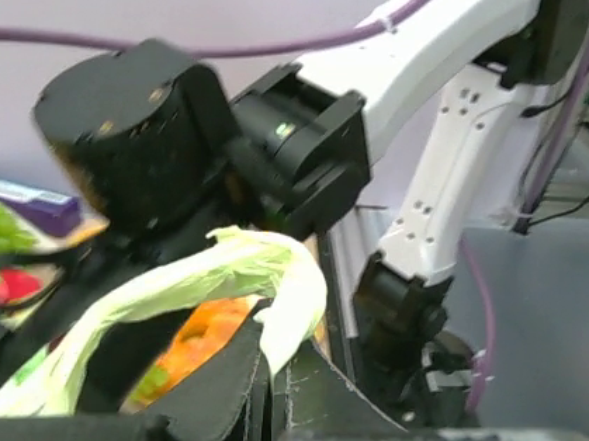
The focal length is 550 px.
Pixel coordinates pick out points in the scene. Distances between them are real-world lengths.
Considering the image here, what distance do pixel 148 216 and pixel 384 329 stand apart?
1.247ft

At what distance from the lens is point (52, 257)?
0.814 feet

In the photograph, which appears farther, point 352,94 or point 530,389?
point 530,389

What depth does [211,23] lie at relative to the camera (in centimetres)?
67.4

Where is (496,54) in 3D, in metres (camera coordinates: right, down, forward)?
(0.155, -0.127, 0.413)

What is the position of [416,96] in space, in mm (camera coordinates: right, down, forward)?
(74, -75, 330)

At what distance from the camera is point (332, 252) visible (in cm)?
76.0

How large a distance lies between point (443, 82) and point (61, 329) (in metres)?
0.26

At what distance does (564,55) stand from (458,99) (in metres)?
0.08

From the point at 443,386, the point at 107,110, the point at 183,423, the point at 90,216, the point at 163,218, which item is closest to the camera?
the point at 183,423

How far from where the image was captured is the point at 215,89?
226 millimetres

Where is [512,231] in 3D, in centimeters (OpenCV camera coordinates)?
(33.9, 1.6, 83.9)

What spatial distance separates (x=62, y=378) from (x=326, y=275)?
58.4 cm

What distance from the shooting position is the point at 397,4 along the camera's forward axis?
12.97 inches

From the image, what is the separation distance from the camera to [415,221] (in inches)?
19.60

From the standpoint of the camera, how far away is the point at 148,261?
24.3 centimetres

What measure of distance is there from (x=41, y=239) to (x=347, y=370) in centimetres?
35.2

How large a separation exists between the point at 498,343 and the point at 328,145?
0.48 metres

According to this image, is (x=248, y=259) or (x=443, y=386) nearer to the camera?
(x=248, y=259)

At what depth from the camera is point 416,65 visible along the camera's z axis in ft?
1.03

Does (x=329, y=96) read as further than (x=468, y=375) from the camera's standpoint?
No

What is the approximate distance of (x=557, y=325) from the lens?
0.68 meters

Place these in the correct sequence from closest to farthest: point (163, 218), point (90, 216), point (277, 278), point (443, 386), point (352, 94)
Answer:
point (277, 278) → point (163, 218) → point (352, 94) → point (443, 386) → point (90, 216)
